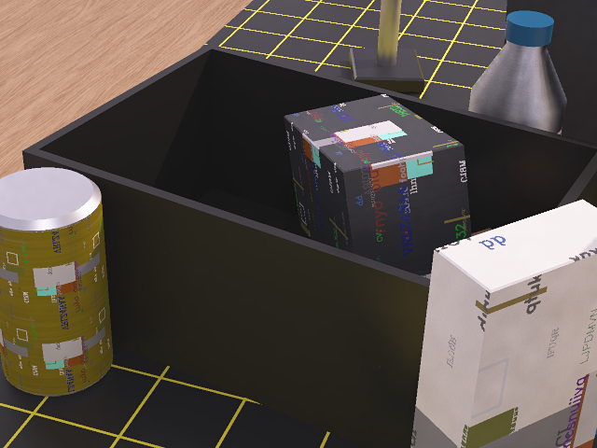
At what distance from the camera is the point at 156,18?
3.467m

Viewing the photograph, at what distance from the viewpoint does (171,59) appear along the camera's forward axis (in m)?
3.190

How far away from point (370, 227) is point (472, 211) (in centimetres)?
16.0

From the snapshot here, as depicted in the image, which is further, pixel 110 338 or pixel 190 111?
pixel 190 111

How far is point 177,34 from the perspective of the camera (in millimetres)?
3359

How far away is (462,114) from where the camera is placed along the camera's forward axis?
702mm

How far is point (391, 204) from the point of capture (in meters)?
0.591

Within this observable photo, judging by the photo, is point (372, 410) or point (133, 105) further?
point (133, 105)

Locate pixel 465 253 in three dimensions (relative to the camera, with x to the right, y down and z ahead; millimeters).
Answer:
(71, 13, 461)

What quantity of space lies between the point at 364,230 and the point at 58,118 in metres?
2.358

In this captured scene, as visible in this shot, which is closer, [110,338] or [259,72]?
[110,338]

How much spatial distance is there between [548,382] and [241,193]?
0.385 meters

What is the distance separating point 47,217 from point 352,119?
19.9 centimetres

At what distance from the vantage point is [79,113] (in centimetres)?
286.3

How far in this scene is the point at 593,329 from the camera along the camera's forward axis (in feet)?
1.619

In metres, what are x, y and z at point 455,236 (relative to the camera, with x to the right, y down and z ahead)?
(0.089, 0.007, 0.609)

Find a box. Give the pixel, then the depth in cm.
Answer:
(379, 182), 58.5 cm

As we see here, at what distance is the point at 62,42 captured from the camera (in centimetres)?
327.1
